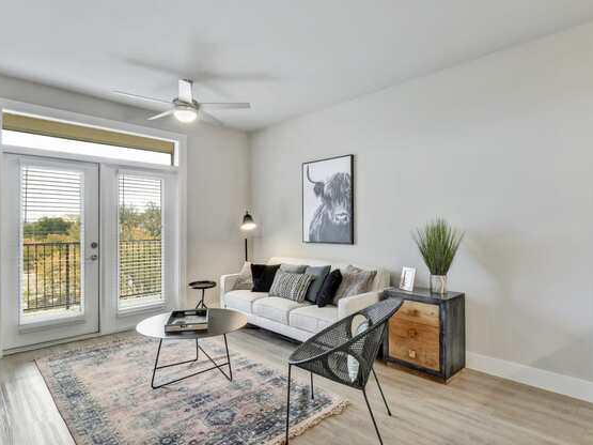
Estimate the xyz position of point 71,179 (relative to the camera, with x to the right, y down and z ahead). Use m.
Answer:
(-2.41, -0.46, 3.69)

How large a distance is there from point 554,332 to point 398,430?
4.89 feet

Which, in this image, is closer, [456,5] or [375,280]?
[456,5]

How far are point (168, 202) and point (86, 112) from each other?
1.33m

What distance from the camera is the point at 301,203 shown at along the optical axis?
4550 mm

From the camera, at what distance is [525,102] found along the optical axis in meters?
2.81

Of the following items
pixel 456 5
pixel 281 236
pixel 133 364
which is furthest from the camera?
pixel 281 236

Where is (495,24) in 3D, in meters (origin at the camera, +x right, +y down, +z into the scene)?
(1.43, -1.43, 2.57)

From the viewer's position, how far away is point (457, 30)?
2.65 meters

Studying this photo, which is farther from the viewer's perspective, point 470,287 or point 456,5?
point 470,287

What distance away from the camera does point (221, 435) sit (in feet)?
6.70

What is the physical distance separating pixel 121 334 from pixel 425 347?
325cm

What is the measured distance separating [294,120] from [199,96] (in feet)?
4.36

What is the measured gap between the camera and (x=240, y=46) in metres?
2.84

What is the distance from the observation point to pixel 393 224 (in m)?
3.63

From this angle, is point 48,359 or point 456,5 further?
point 48,359

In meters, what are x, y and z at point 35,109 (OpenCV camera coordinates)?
(-2.63, -1.14, 3.47)

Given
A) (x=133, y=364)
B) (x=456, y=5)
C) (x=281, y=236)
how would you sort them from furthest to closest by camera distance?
(x=281, y=236), (x=133, y=364), (x=456, y=5)

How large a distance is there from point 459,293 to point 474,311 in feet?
0.69

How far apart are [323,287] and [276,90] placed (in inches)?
83.5

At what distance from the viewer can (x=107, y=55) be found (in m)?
2.92

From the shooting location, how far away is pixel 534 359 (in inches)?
108

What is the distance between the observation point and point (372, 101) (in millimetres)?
3824
